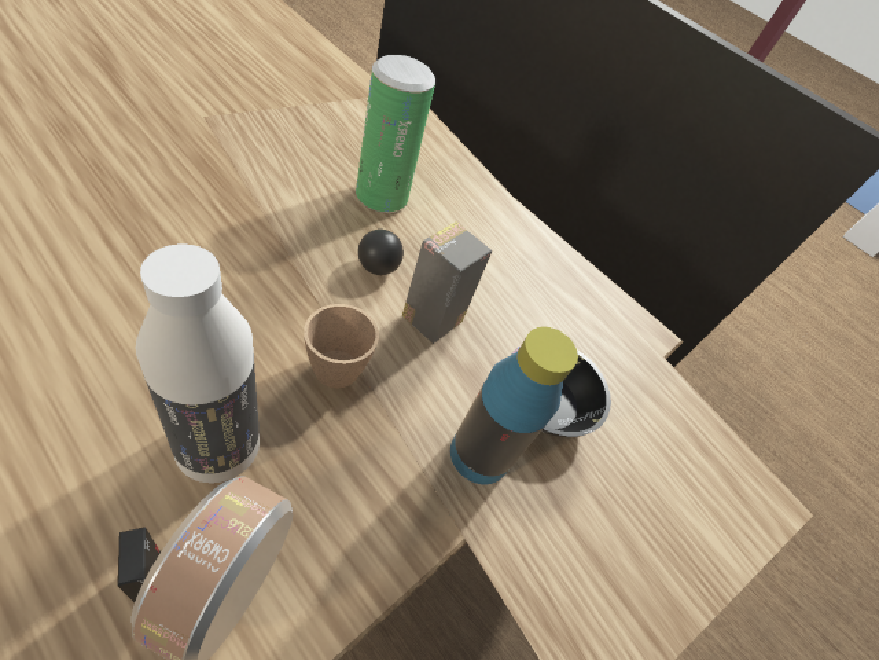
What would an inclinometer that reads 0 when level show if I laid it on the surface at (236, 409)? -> 90 deg
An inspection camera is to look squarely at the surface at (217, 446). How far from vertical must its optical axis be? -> 90 deg
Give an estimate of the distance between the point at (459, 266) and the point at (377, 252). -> 97 mm
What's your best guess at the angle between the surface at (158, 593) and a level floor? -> 36 deg
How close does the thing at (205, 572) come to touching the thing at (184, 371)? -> 23 mm
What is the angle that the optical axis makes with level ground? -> 50 deg
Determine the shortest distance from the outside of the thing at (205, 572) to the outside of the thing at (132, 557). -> 7 mm
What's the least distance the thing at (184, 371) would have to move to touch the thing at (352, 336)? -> 46 mm
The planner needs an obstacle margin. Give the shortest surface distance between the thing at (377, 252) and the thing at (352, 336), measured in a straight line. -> 72 mm
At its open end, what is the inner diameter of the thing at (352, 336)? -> 47 mm
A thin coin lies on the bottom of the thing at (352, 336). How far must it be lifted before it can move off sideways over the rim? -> 43 mm
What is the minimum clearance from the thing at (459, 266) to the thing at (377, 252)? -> 33 mm
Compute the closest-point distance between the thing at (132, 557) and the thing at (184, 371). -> 45 mm
